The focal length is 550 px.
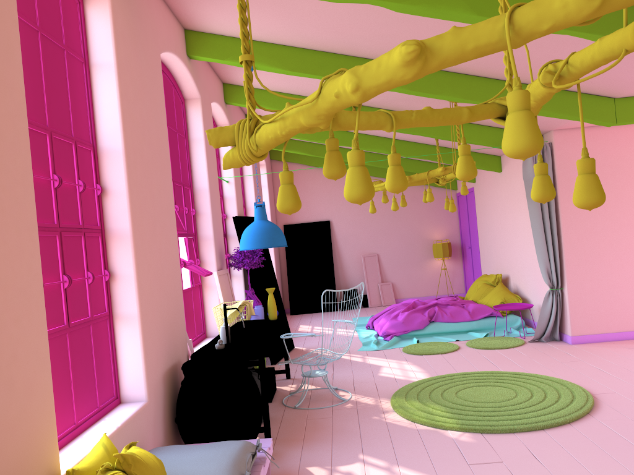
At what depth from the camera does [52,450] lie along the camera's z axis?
8.45 ft

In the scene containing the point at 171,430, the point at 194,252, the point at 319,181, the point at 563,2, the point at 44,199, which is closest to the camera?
the point at 563,2

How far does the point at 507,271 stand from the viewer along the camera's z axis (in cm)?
1002

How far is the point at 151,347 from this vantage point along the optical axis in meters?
4.02

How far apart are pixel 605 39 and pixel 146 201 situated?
11.1ft

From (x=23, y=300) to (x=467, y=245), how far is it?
1159cm

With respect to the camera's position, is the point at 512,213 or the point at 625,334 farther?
the point at 512,213

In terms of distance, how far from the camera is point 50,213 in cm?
318

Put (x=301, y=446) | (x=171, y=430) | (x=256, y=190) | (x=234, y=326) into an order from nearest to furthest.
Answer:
(x=171, y=430)
(x=301, y=446)
(x=234, y=326)
(x=256, y=190)

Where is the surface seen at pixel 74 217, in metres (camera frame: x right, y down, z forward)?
(-1.53, -0.17, 3.47)

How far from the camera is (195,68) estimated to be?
6.29 m

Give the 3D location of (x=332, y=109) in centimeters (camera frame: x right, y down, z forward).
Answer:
(5, -44, 179)

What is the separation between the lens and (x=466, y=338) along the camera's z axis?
8.51m

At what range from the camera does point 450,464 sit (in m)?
4.02

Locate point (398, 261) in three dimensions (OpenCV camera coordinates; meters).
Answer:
(2.01, 0.45, 13.55)

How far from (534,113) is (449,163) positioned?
25.6ft

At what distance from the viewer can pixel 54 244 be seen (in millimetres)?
3192

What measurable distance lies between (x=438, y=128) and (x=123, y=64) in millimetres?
4987

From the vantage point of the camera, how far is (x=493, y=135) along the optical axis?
7812 millimetres

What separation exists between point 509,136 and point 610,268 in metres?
7.02

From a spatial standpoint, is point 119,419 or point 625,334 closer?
point 119,419

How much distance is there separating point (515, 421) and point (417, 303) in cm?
530

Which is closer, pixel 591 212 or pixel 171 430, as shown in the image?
pixel 171 430
